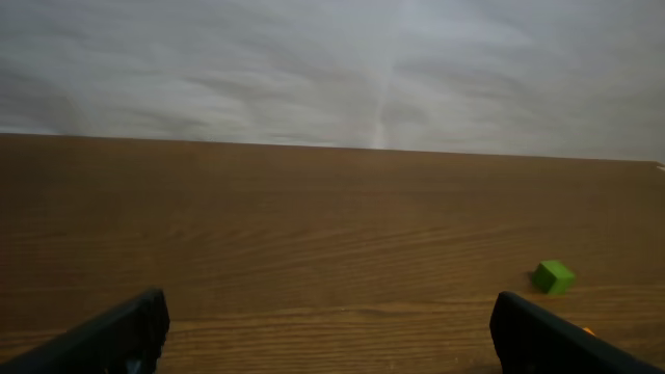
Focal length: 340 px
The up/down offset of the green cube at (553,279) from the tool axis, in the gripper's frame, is 7.2in down.
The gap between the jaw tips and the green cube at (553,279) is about 14.9in.
